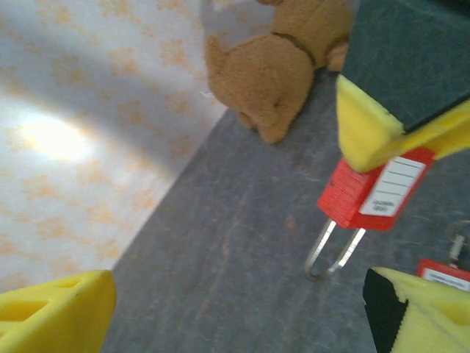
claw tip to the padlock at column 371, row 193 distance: 7.5 cm
